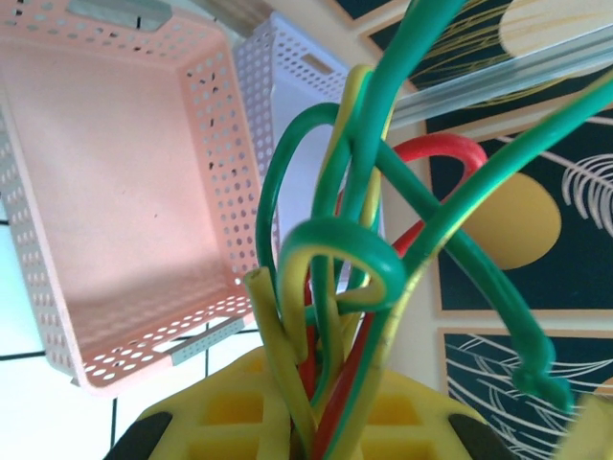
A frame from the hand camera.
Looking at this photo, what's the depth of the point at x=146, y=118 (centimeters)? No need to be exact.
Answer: 39 centimeters
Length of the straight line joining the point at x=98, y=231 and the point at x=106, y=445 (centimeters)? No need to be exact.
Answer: 19 centimeters
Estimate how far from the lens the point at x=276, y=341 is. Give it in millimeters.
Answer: 66 millimeters
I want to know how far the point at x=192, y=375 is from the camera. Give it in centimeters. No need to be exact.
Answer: 40 centimeters
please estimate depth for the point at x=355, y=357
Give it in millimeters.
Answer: 62 millimeters
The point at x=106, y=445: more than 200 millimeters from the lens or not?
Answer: yes
